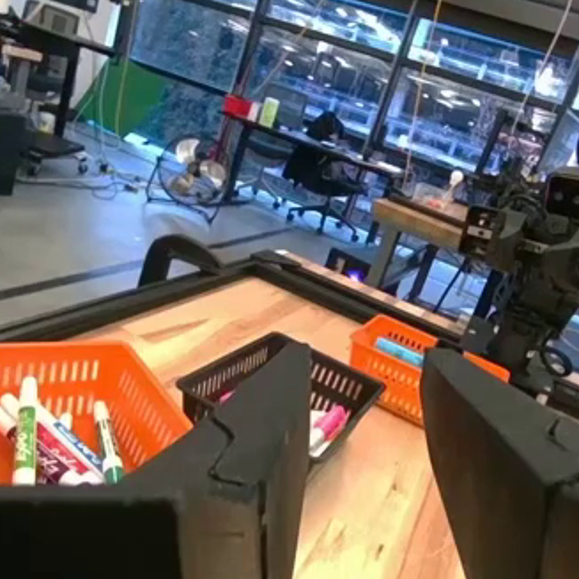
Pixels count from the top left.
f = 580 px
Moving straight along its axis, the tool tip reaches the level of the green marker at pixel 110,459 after 176 mm.
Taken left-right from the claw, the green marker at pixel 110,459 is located 130 mm to the left.
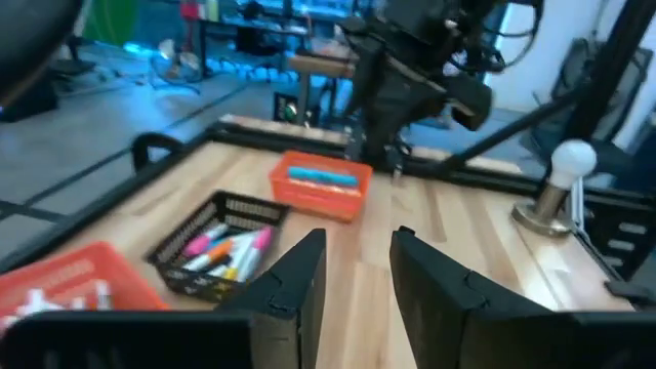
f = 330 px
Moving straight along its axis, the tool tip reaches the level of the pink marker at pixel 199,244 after 252 mm.
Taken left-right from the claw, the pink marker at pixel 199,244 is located 167 mm to the left.
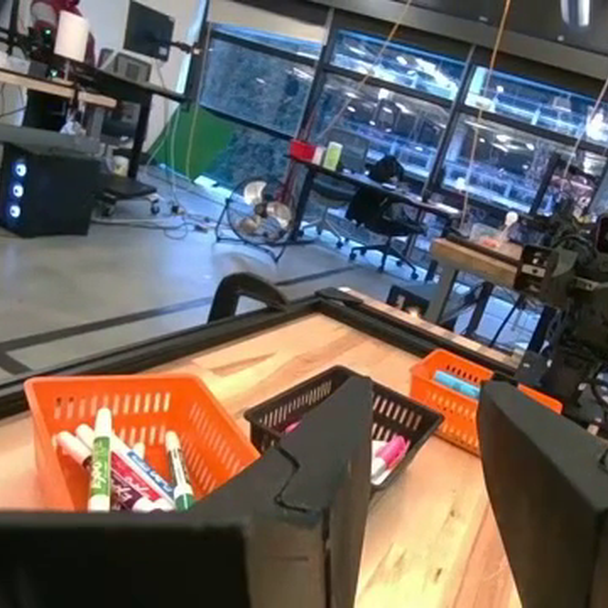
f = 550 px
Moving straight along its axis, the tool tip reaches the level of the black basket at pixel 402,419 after 333 mm.
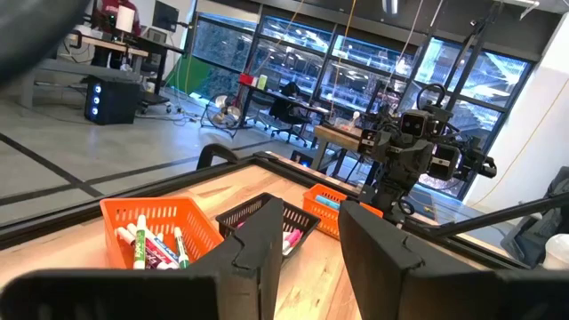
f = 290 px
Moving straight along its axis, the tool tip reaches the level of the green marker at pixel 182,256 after 176 mm.
